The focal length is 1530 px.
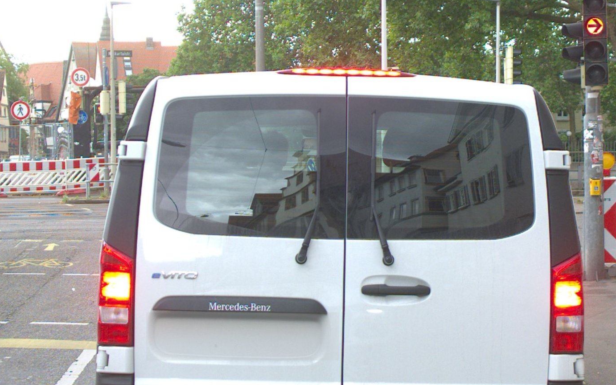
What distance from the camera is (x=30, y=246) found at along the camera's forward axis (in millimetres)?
22501

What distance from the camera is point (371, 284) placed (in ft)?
17.8

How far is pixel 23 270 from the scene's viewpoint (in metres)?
18.6

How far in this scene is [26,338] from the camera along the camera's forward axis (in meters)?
12.4

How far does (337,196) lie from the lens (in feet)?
17.9

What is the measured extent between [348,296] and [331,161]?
19.3 inches

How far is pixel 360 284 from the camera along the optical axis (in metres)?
5.43

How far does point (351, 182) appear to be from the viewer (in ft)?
17.8

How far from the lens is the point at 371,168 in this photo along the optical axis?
17.9 feet

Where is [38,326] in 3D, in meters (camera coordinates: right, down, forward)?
(-2.33, 1.15, 13.23)

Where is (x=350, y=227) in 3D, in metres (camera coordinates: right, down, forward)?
(0.15, 0.12, 5.38)

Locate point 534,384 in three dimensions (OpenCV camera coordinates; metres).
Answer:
(0.81, 0.68, 5.46)

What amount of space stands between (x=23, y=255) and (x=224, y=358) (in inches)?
614

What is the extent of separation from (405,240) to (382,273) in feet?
0.47

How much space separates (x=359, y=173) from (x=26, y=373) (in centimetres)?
577

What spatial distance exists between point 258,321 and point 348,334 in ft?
1.07

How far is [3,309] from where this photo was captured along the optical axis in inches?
568
